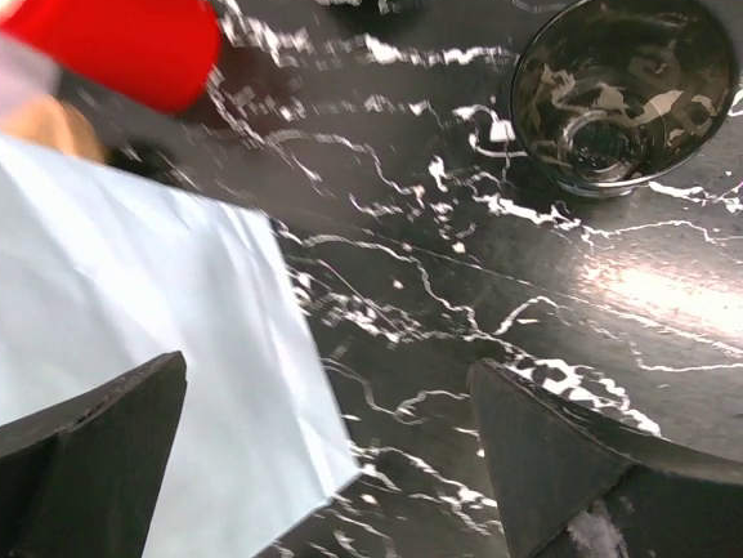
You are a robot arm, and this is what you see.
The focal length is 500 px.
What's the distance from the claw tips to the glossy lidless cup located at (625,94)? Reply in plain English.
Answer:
Measured at the fingertips, my distance to the glossy lidless cup located at (625,94) is 27.3 centimetres.
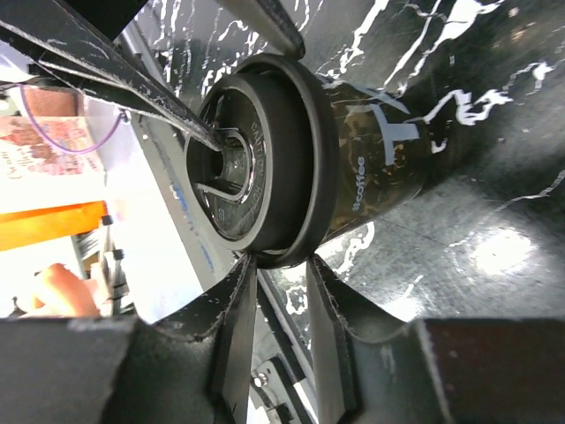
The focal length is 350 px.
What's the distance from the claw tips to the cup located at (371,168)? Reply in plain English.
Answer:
Measured at the fingertips, my distance to the cup located at (371,168) is 5.4 centimetres.
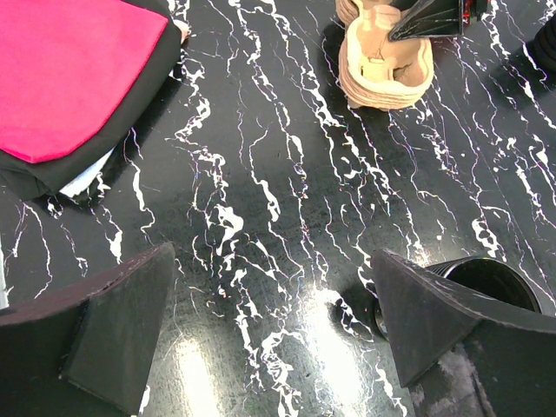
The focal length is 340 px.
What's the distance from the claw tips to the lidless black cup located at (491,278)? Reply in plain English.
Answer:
Measured at the fingertips, my distance to the lidless black cup located at (491,278) is 22.0 centimetres.
